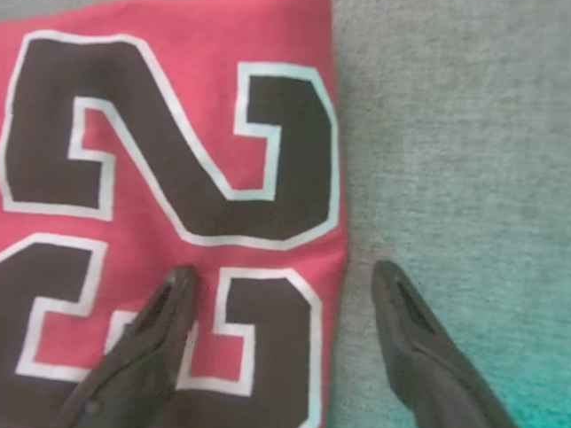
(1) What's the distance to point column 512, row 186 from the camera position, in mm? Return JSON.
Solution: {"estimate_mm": 92}
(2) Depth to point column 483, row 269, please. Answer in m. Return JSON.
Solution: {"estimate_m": 0.090}
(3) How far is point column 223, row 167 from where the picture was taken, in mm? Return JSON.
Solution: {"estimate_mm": 95}
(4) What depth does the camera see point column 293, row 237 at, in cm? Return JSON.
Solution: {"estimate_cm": 9.6}
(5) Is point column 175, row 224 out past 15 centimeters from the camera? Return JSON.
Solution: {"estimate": false}
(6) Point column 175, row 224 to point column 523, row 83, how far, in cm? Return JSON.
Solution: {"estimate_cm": 8.3}
